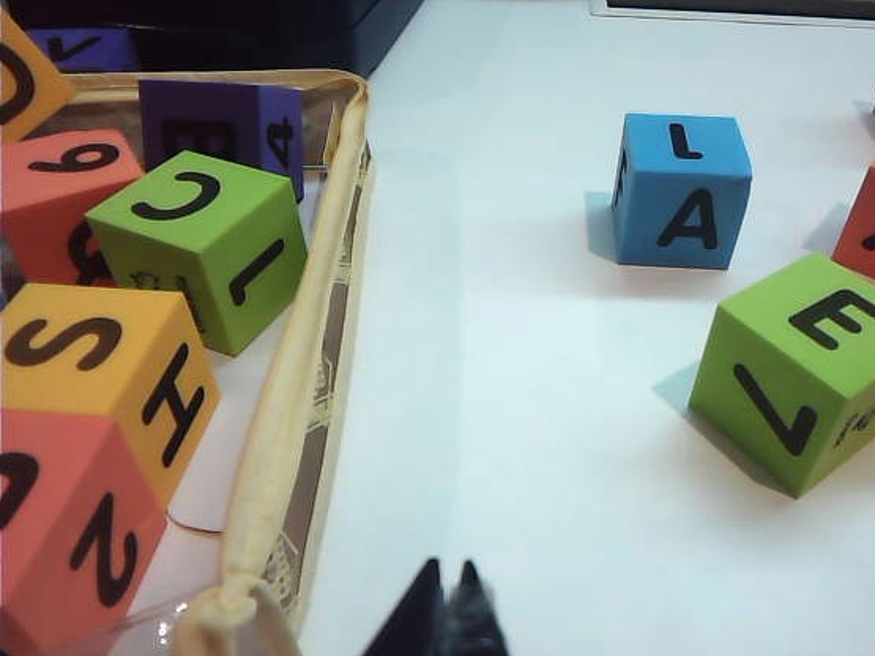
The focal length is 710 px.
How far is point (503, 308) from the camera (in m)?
0.301
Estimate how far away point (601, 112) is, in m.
0.439
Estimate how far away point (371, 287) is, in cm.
30.8
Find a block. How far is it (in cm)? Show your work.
Position in the image: (681, 194)
Edges: (677, 266), (686, 115)
Apparent size = √((686 - 677)² + (266 - 115)²) = 151 px
Actual size ≈ 6.9 cm
Depth = focal length × actual size / apparent size = 710 × 6.9 / 151 = 32.4 cm
